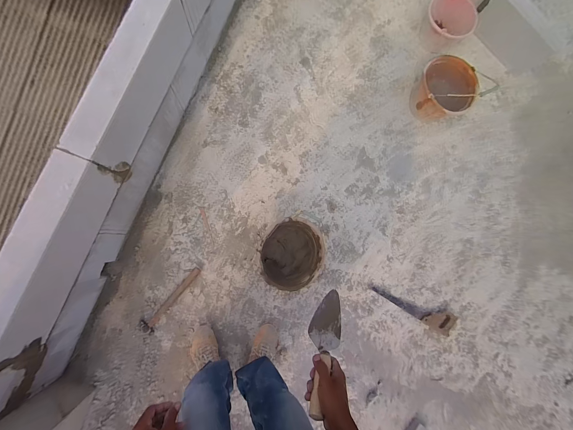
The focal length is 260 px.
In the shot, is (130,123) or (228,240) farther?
(228,240)

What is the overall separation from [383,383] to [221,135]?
1339mm

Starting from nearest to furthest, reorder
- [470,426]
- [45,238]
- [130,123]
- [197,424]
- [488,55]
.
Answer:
[197,424], [45,238], [130,123], [470,426], [488,55]

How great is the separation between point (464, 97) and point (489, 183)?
492 millimetres

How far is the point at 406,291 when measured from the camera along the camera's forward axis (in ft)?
4.02

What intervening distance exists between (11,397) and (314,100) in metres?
1.52

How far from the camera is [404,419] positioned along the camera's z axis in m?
1.13

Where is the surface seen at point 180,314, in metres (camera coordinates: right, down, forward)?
(-0.446, 0.415, 1.077)

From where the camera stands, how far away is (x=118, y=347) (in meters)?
1.01

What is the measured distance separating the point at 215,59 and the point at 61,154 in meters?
0.82

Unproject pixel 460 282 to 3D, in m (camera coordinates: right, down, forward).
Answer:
(0.864, 0.335, 1.274)

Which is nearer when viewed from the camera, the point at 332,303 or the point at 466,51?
the point at 332,303

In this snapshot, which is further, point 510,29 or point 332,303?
point 510,29

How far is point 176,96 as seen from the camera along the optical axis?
1042 millimetres

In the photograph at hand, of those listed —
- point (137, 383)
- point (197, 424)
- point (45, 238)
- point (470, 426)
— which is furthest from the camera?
point (470, 426)

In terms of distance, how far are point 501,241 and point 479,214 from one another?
0.552 feet

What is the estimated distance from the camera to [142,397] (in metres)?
1.00

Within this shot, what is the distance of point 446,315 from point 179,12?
162.4 centimetres

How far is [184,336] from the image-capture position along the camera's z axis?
106.9cm

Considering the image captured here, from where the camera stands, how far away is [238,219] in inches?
45.81

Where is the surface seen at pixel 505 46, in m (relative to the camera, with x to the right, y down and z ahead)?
(1.099, -0.848, 1.291)

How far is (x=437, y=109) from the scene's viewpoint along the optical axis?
1142mm

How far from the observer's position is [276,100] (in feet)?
4.06
